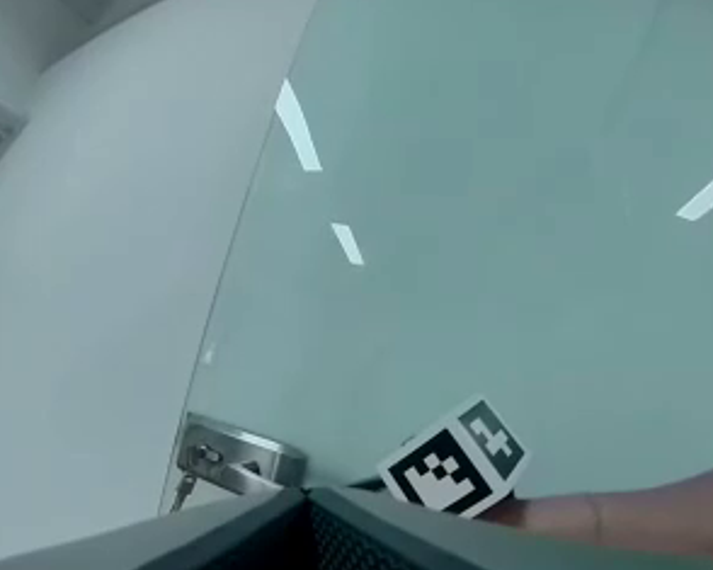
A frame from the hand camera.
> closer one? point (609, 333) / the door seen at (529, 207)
Point (609, 333)
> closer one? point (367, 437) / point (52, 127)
Point (367, 437)
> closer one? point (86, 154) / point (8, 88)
Point (86, 154)
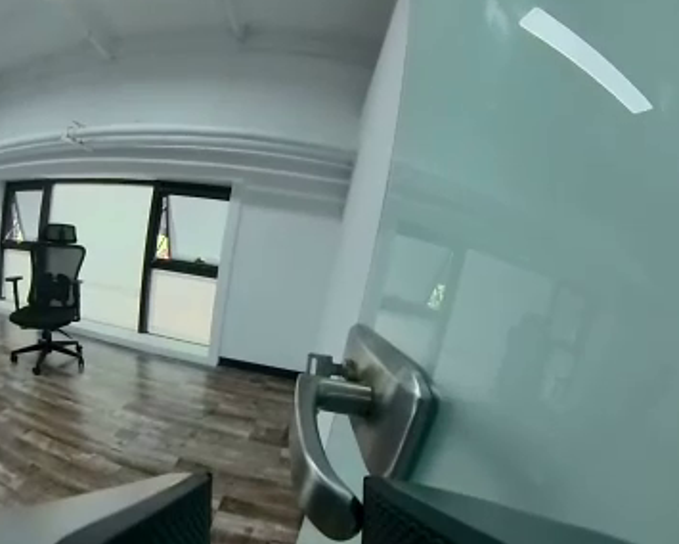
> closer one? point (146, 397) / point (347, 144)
Point (146, 397)
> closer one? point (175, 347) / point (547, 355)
Point (547, 355)
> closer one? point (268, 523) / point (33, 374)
Point (268, 523)
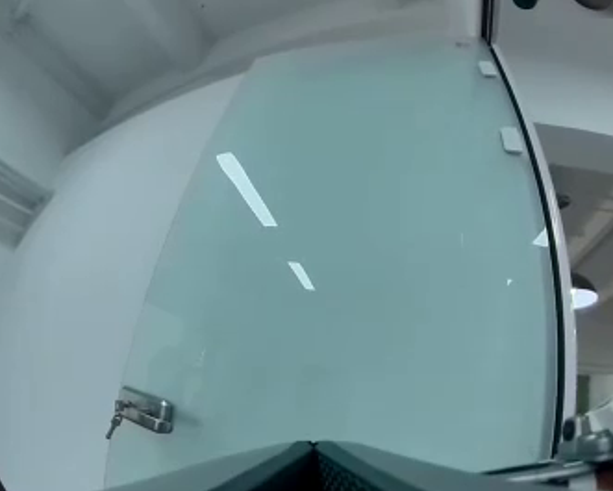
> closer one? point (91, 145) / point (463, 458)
Point (463, 458)
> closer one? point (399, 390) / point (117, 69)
Point (399, 390)
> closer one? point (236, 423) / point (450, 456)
Point (450, 456)
